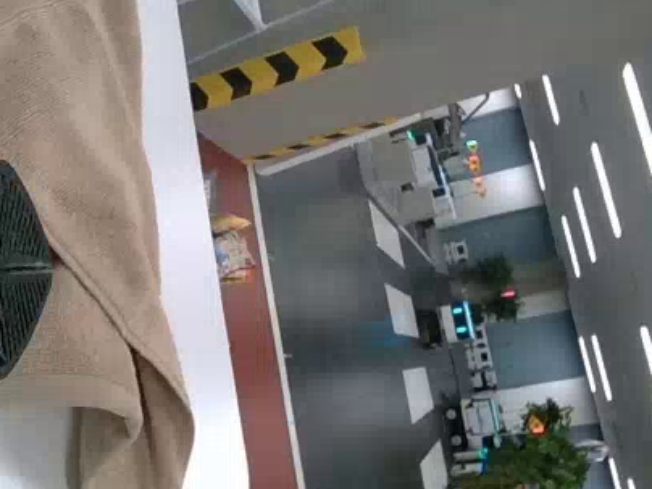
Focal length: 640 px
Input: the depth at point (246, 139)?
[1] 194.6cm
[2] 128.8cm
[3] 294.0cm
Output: [3]
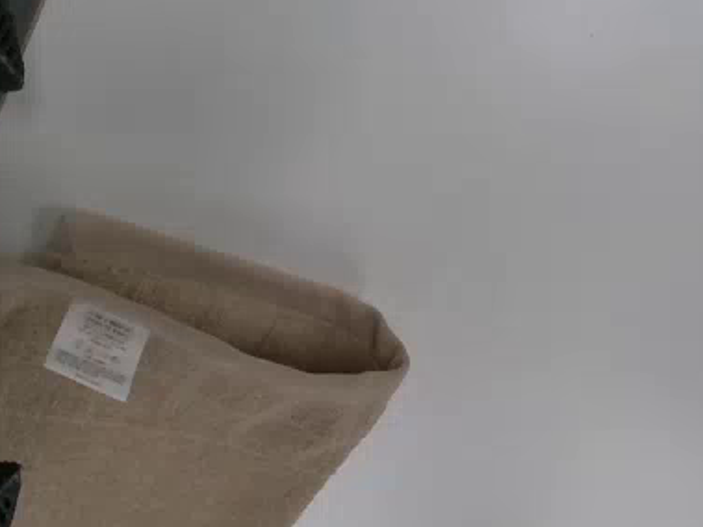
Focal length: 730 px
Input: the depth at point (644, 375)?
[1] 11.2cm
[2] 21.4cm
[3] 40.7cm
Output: [3]
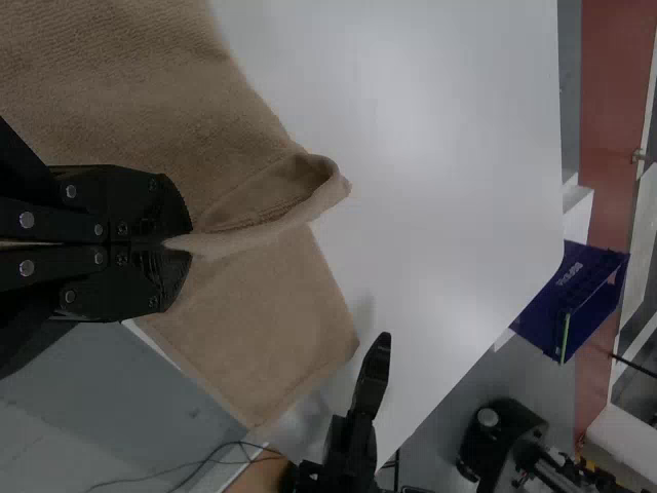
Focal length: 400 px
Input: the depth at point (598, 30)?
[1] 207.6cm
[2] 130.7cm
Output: [1]
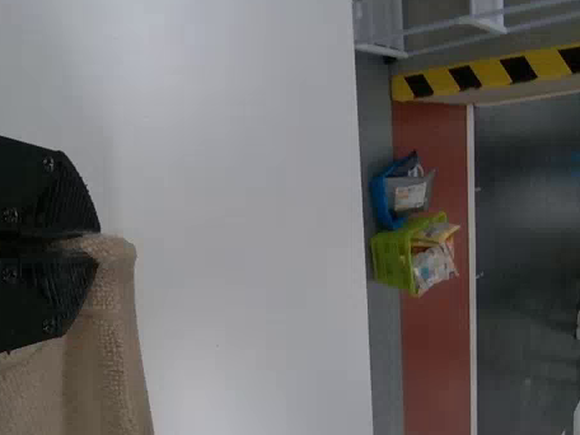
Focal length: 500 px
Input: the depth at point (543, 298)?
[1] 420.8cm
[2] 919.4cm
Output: [1]
